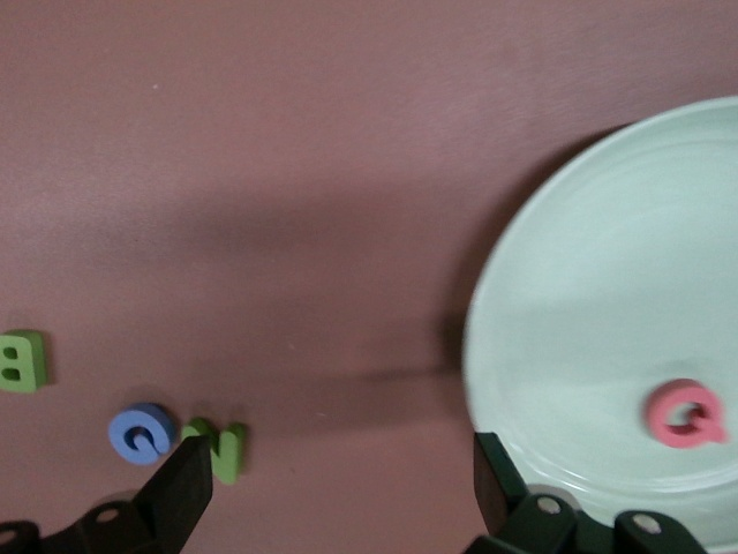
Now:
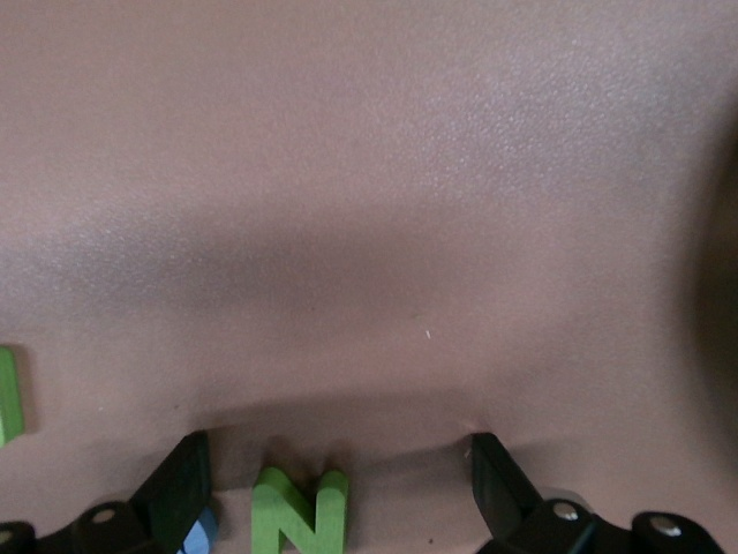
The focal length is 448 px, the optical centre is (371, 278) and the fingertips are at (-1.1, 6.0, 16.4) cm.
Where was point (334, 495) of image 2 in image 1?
[232, 436]
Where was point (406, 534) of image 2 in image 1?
[278, 465]
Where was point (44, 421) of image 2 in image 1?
[60, 376]
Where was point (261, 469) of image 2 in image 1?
[190, 418]
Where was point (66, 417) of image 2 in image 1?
[75, 373]
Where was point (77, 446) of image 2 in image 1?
[83, 392]
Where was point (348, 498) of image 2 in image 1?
[243, 439]
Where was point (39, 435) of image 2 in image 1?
[57, 385]
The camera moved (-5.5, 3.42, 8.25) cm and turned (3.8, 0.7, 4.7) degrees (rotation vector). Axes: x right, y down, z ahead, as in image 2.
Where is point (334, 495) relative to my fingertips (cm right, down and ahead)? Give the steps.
In image 1: (232, 436)
Lens distortion: small
With the camera's turn undone = (232, 436) rotated by (-3.8, -0.7, -4.7) degrees = (237, 482)
Disparity in x = 237 - 334 = -97 px
Pixels from centre = 237 - 371 = -134 px
Depth = (focal length × move right - pixels from centre × move ahead) / disparity = (448 × (-5.5) - (-134) × 8.25) / (-97) = (-2464 - (-1105.5)) / (-97) = -1358.5 / (-97) = 14.0 cm
Right of the camera = (x - centre x) × depth / focal length = (334 - 371) × 14.0 / 448 = -1.2 cm
Down from the camera = (y - centre y) × depth / focal length = (495 - 278) × 14.0 / 448 = 6.8 cm
Offset = (right, down, depth) - fingertips = (-1.2, 6.8, 14.0) - (-1.1, 6.0, 16.4) = (-0.1, 0.8, -2.4) cm
Between the fingers? maybe
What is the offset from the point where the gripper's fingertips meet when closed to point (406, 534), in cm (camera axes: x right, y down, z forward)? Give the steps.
In image 1: (278, 465)
Lens distortion: small
With the camera's turn undone = (278, 465) rotated by (-3.8, -0.7, -4.7) degrees = (287, 509)
Disparity in x = 287 - 406 = -119 px
Pixels from centre = 287 - 371 = -84 px
Depth = (focal length × move right - pixels from centre × move ahead) / disparity = (448 × (-5.5) - (-84) × 8.25) / (-119) = (-2464 - (-693)) / (-119) = -1771 / (-119) = 14.9 cm
Right of the camera = (x - centre x) × depth / focal length = (406 - 371) × 14.9 / 448 = 1.2 cm
Down from the camera = (y - centre y) × depth / focal length = (534 - 278) × 14.9 / 448 = 8.5 cm
Offset = (right, down, depth) - fingertips = (1.2, 8.5, 14.9) - (-1.1, 6.0, 16.4) = (2.3, 2.5, -1.5) cm
Between the fingers? no
